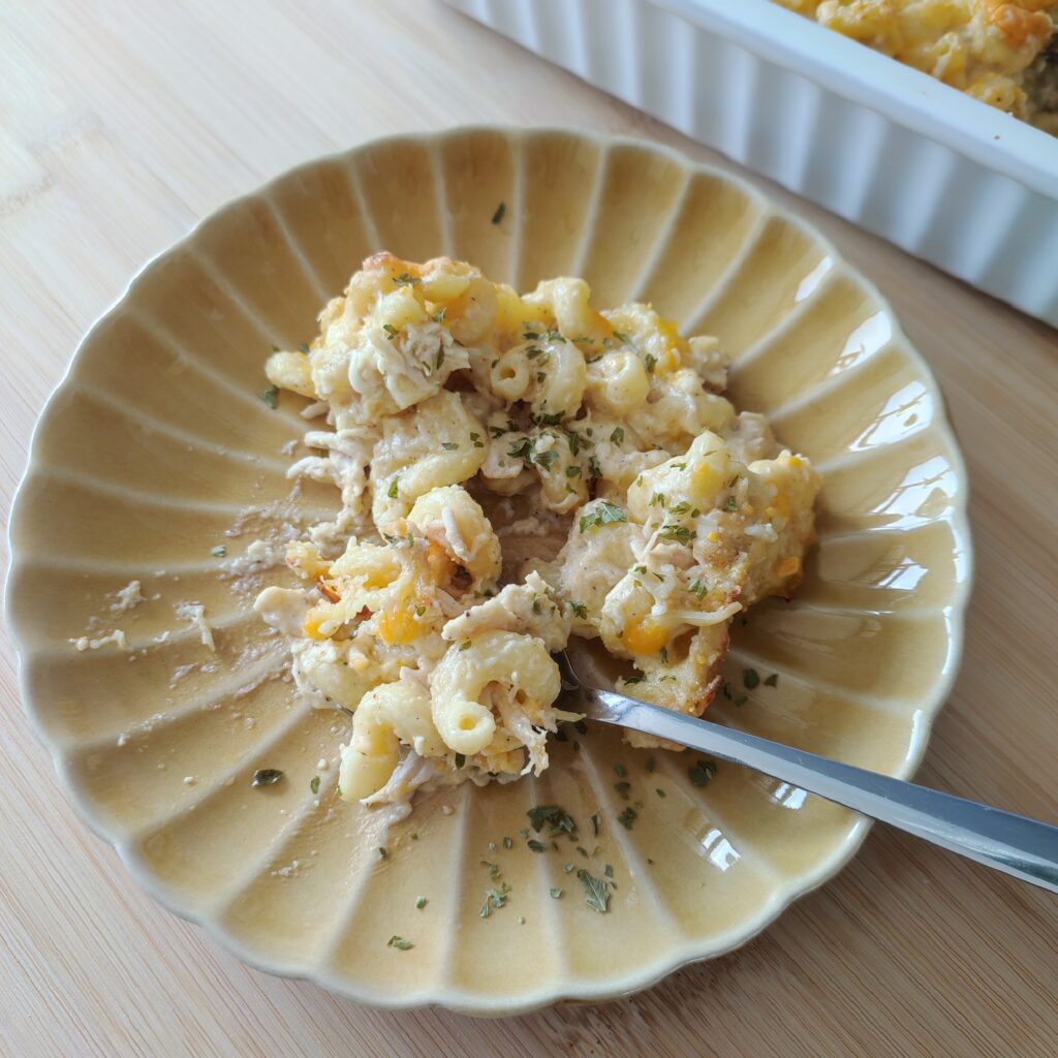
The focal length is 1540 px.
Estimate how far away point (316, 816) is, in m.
0.30
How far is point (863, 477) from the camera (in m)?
0.33
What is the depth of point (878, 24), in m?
0.35
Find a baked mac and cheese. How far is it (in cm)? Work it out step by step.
Location: (519, 517)
Edge pixels: (294, 677), (721, 368)
Span in the image = √((721 - 294)² + (677 - 368)²) = 527 px
Actual span ≈ 10.8 cm
Depth = focal length · actual span / span in the image = 1540 · 10.8 / 527 = 31.6 cm
